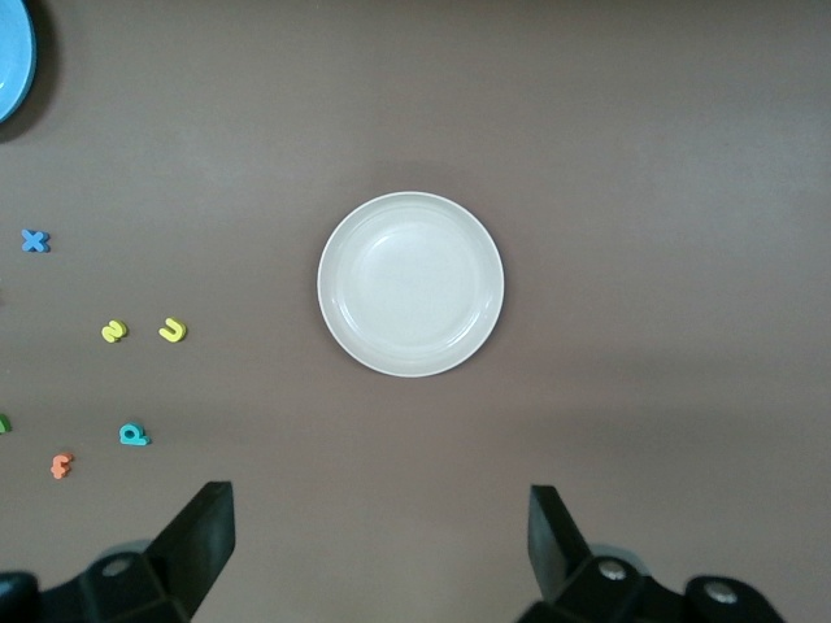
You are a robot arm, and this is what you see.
How far does the camera sit from the beige plate?
A. 553mm B. 169mm C. 305mm
-> A
Tell me if the beige plate is wider than 100mm.
A. No B. Yes
-> B
